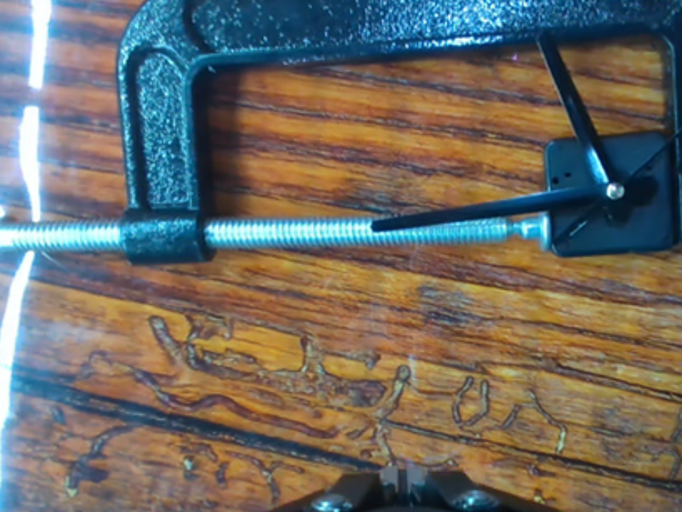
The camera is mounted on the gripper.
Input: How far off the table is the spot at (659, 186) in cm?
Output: Roughly 2.3 cm.
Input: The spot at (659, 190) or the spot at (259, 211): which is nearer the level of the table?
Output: The spot at (259, 211).
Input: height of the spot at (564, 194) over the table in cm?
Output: Roughly 2.6 cm.
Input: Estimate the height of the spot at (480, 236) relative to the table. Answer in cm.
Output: Roughly 1.9 cm.
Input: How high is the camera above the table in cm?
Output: Roughly 36.3 cm.
